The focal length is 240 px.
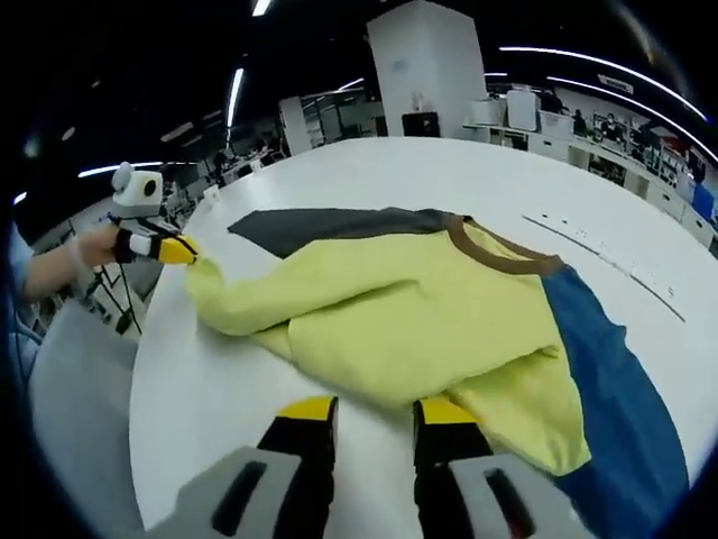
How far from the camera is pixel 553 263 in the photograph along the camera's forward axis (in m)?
0.18

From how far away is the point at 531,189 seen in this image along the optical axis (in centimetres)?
33.4

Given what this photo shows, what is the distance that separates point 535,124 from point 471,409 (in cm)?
228.6

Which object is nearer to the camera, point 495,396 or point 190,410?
point 495,396

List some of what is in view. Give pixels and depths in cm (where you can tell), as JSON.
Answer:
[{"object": "brown collar", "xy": [505, 253], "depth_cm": 21.2}, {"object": "blue sleeve", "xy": [606, 371]}]

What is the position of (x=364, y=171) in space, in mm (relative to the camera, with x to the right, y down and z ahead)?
(-17, -287, 544)

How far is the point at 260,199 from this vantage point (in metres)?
0.59

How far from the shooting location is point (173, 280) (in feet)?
1.12

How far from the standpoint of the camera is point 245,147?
406.9 centimetres

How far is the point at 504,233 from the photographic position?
245 mm

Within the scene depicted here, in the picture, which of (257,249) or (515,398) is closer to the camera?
(515,398)

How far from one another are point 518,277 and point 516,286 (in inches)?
0.55

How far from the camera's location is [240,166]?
11.973 feet

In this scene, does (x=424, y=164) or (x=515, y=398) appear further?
(x=424, y=164)

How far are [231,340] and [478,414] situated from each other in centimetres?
20.5

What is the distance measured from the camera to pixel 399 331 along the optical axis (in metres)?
0.15

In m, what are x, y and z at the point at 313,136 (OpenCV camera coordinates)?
(-1.323, -3.456, 4.580)

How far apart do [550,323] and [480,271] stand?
0.08 m
